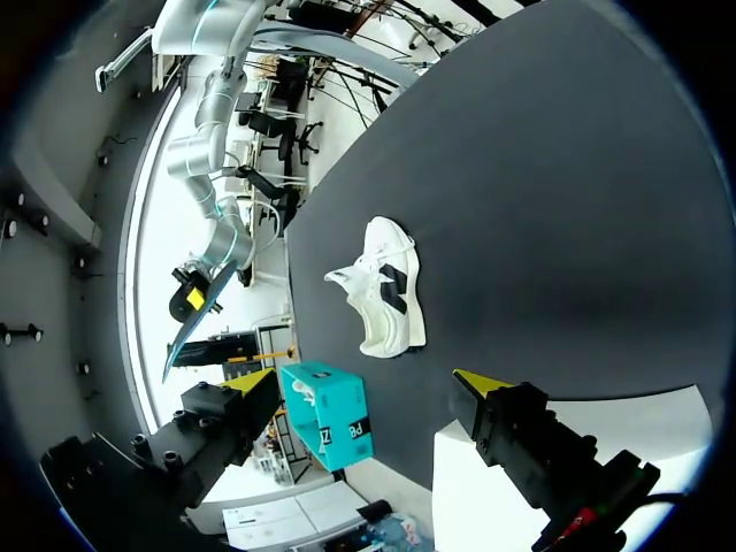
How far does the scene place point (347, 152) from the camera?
0.683 meters

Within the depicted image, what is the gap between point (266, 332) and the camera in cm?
320.8

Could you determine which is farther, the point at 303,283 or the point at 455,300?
the point at 303,283

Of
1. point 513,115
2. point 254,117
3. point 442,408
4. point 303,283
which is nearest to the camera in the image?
point 513,115

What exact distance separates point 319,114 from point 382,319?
3.443 metres

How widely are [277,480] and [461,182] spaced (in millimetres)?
3959

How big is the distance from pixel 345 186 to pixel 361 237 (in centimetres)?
19.2

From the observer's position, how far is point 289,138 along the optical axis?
2680 millimetres

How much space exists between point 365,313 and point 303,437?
0.669m

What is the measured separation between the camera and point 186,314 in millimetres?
400

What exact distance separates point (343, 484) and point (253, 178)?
416.9cm

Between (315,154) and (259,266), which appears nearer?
(315,154)

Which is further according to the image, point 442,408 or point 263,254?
point 263,254

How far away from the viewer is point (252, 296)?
124.42 inches

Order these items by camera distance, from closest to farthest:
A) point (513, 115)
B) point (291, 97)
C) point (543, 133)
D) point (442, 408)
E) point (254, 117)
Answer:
point (543, 133), point (513, 115), point (442, 408), point (254, 117), point (291, 97)

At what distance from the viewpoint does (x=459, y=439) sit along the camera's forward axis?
0.752 feet

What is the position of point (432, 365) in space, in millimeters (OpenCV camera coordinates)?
(134, 164, 449)

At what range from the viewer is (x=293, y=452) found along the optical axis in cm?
306.8

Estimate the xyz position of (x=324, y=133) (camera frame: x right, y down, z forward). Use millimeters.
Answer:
(-509, -1858, 2614)

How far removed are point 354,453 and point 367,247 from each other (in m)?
0.599

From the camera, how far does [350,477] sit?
2540 mm

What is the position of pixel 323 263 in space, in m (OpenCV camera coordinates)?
(-0.148, -0.064, 0.851)

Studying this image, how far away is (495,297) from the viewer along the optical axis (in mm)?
337
